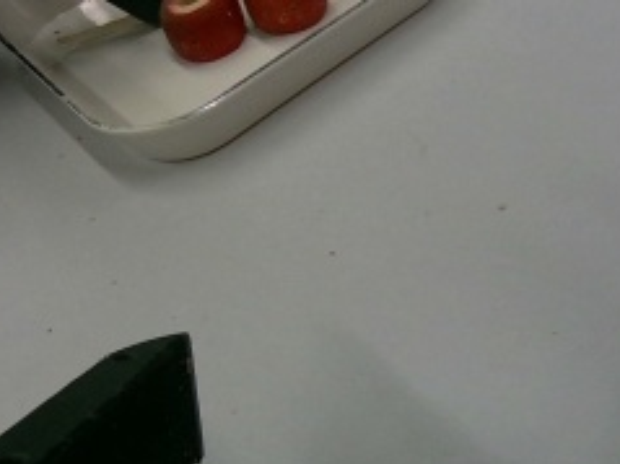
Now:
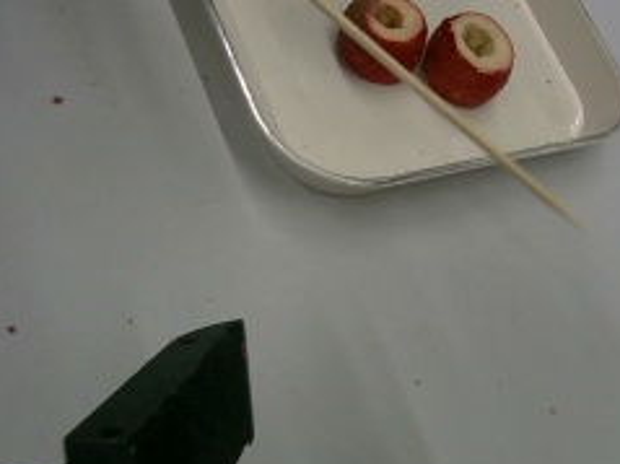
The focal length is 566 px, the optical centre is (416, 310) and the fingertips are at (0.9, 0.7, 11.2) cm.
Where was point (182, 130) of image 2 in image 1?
[66, 180]
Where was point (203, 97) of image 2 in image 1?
[82, 152]
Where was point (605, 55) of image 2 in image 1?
out of view
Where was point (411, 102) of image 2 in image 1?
[256, 52]
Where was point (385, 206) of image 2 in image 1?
[258, 137]
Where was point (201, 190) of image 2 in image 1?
[90, 210]
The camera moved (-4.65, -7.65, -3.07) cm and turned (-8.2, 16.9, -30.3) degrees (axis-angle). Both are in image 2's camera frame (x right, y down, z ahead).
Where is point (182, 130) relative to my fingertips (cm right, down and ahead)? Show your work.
Same point in image 1: (66, 180)
Lens distortion: small
Corrected for the turn = (66, 180) rotated by (8.2, -16.9, 30.3) degrees = (-65, -224)
Parallax in y = -224 - 130 = -354 px
Pixels from centre = -224 - 310 = -534 px
Depth = (focal length × move down - pixels from centre × move ahead) / parallax = (566 × (-7.65) - (-534) × (-3.07)) / (-354) = (-4329.9 - 1639.38) / (-354) = -5969.28 / (-354) = 16.9 cm
Right of the camera = (x - centre x) × depth / focal length = (182 - 416) × 16.9 / 566 = -7.0 cm
Down from the camera = (y - centre y) × depth / focal length = (130 - 310) × 16.9 / 566 = -5.4 cm
From the fingertips = (right, down, depth) - fingertips = (-7.0, -5.4, 16.9) - (0.9, 0.7, 11.2) = (-7.9, -6.1, 5.7) cm
Between the fingers? no
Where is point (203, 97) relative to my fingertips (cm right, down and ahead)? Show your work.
Same point in image 1: (82, 152)
Lens distortion: small
Corrected for the turn = (82, 152) rotated by (8.2, -16.9, 30.3) degrees = (-24, -242)
Parallax in y = -242 - 97 = -339 px
Pixels from centre = -242 - 310 = -552 px
Depth = (focal length × move down - pixels from centre × move ahead) / parallax = (566 × (-7.65) - (-552) × (-3.07)) / (-339) = (-4329.9 - 1694.64) / (-339) = -6024.54 / (-339) = 17.8 cm
Right of the camera = (x - centre x) × depth / focal length = (203 - 416) × 17.8 / 566 = -6.7 cm
Down from the camera = (y - centre y) × depth / focal length = (97 - 310) × 17.8 / 566 = -6.7 cm
From the fingertips = (right, down, depth) - fingertips = (-6.7, -6.7, 17.8) - (0.9, 0.7, 11.2) = (-7.6, -7.4, 6.6) cm
Between the fingers? no
